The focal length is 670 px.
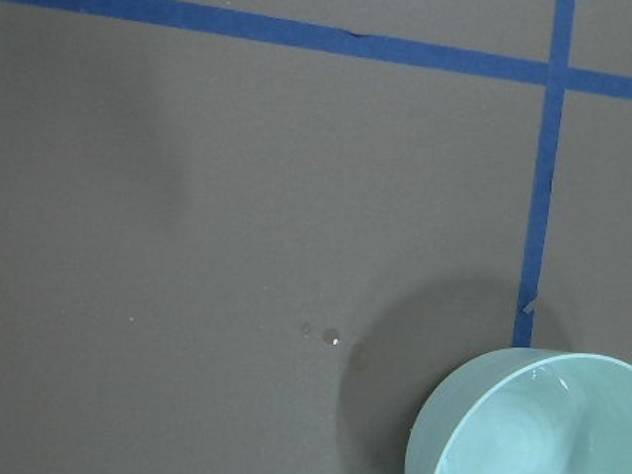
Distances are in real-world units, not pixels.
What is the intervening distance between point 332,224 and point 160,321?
78mm

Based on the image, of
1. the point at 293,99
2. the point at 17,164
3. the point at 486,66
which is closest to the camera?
the point at 17,164

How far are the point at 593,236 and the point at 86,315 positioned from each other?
22.3cm

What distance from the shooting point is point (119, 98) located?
0.243 m

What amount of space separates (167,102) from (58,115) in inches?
1.55

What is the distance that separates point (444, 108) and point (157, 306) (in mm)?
143

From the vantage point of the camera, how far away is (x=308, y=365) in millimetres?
279

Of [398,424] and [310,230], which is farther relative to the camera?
[398,424]

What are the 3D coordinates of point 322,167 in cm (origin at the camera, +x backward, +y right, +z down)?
(-26.8, 0.3, -2.8)

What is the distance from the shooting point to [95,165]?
0.801ft

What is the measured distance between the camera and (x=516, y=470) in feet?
1.014

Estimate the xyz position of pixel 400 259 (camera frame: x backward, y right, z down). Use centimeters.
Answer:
(-28.4, 3.5, 0.9)

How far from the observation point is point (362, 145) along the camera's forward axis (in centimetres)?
27.2

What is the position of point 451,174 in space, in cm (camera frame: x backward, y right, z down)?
(-28.5, 5.8, -2.7)

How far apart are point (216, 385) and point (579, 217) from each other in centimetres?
17.7

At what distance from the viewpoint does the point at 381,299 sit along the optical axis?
11.19 inches

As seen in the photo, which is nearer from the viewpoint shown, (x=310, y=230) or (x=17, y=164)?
(x=17, y=164)

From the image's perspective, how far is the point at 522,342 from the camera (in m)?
0.306

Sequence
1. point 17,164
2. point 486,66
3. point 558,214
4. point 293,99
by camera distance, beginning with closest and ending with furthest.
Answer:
point 17,164
point 293,99
point 486,66
point 558,214

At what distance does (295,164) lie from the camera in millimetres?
265

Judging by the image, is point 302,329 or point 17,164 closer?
point 17,164

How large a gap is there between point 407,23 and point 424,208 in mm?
77

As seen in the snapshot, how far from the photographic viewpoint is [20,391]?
0.248 metres
